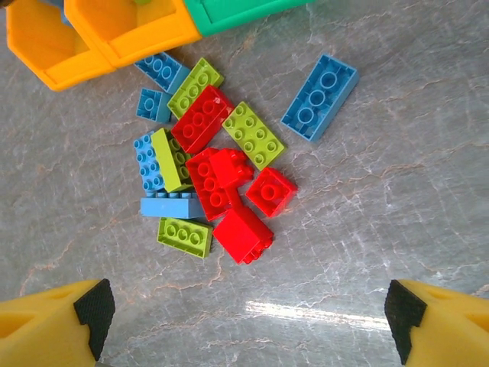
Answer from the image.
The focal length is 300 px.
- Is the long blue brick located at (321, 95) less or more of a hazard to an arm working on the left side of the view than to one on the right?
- Less.
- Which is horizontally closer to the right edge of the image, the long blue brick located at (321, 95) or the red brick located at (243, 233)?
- The long blue brick.
